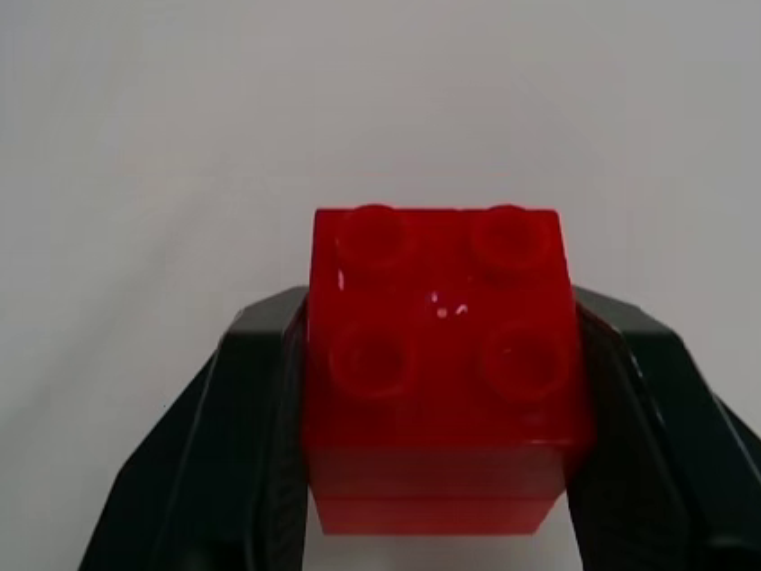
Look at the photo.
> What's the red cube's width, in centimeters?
roughly 3.0 cm
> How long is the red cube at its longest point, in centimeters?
roughly 4.4 cm
